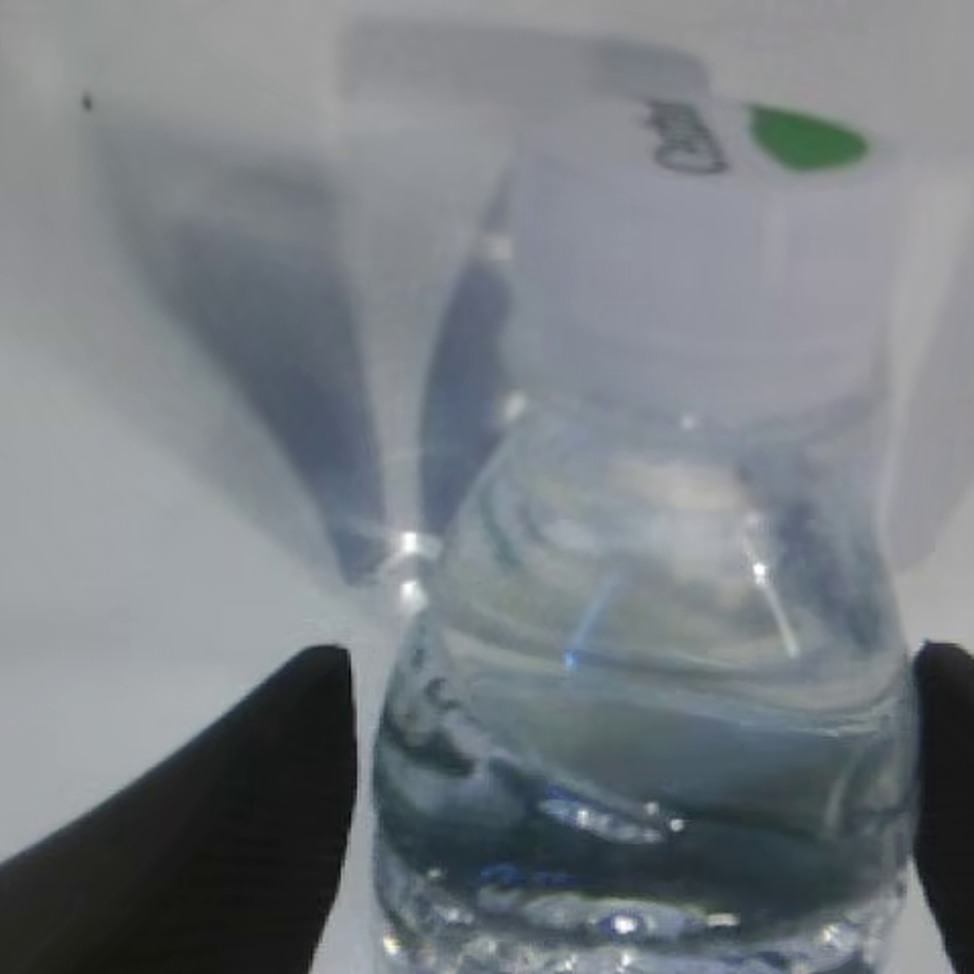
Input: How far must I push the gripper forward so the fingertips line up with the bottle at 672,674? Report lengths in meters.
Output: 0.010 m
